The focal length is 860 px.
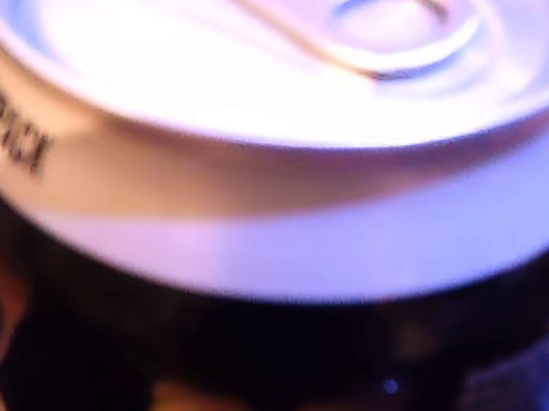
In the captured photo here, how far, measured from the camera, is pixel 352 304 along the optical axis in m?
0.057

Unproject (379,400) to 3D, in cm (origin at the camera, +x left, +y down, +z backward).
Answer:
(-0.7, 1.4, -6.1)

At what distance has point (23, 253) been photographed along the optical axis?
60 millimetres

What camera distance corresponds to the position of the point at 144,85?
0.058m

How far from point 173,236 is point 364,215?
0.013 m

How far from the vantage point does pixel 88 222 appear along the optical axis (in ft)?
0.191

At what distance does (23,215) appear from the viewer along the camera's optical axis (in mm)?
60

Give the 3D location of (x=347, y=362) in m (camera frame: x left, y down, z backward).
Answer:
(-0.005, 0.011, -0.059)

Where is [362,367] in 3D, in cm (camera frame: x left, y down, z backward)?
(-0.6, 1.1, -5.9)

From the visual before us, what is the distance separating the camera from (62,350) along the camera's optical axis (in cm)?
6.2

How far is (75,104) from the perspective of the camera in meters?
0.059

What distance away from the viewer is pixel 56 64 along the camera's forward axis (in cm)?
5.8

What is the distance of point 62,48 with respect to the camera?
0.200 ft
